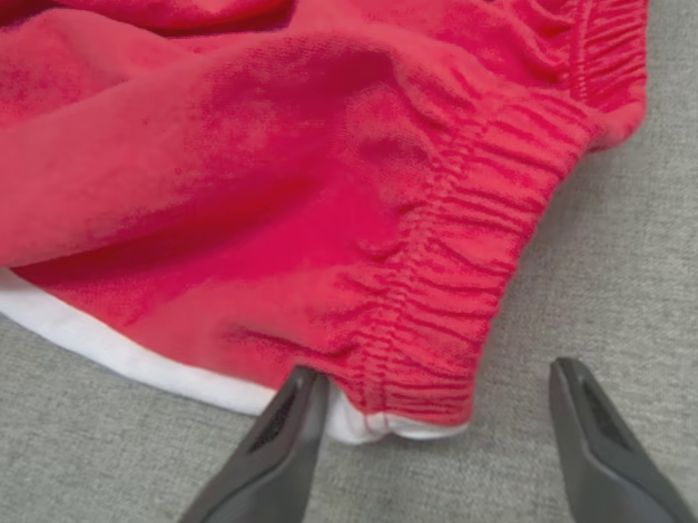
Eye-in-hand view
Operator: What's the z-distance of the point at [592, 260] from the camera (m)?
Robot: That's 0.122 meters.
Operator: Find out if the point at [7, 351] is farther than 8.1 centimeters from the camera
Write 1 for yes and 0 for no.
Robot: 1
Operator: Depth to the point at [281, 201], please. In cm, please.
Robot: 12.9 centimeters or so.
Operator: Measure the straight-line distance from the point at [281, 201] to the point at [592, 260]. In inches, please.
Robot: Looks like 2.9 inches.
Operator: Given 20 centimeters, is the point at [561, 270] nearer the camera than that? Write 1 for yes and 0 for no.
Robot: 1
